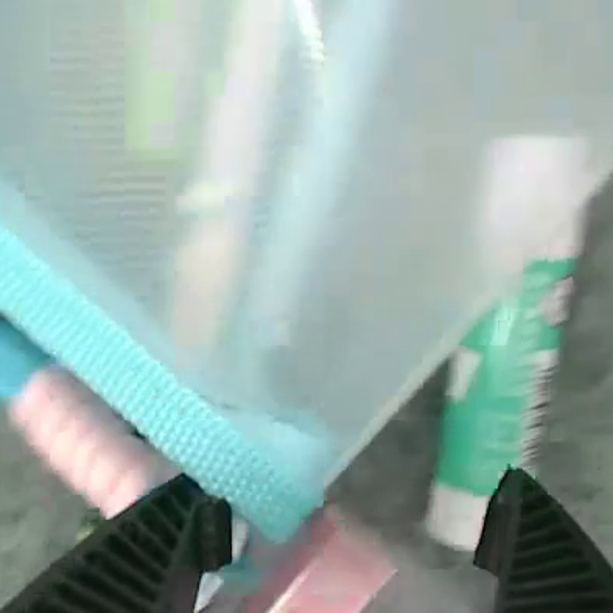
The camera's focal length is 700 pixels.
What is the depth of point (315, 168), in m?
0.15
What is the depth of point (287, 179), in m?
0.15
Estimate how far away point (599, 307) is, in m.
0.16
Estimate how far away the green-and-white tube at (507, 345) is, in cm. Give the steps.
True size ≈ 9.0 cm
Opposite edges: (469, 548), (547, 137)
Size in the image = sqrt((547 - 469)^2 + (548 - 137)^2) = 418 px
Depth = focal length * true size / size in the image = 700 * 9.0 / 418 = 15.1 cm
